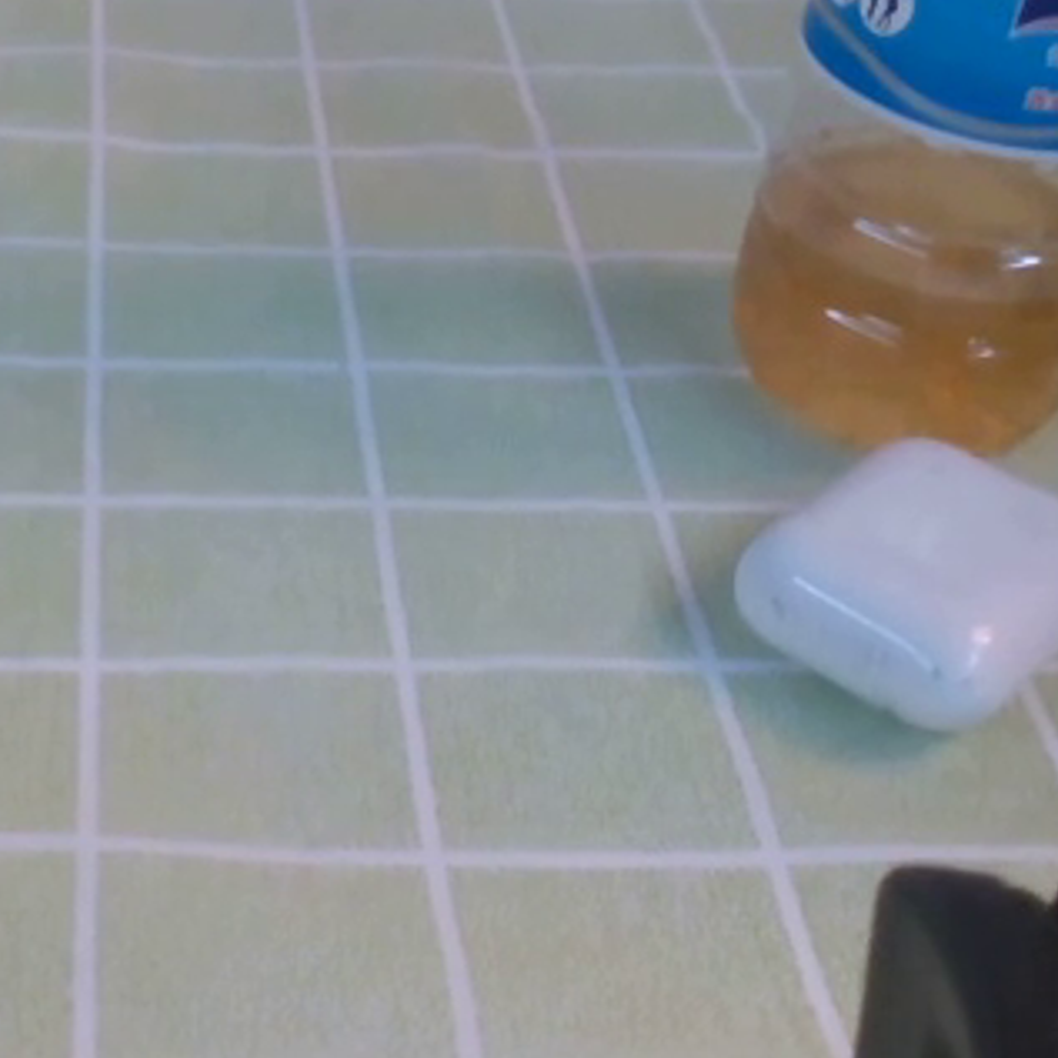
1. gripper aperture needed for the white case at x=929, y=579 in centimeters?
4.1
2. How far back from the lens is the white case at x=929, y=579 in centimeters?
29.3
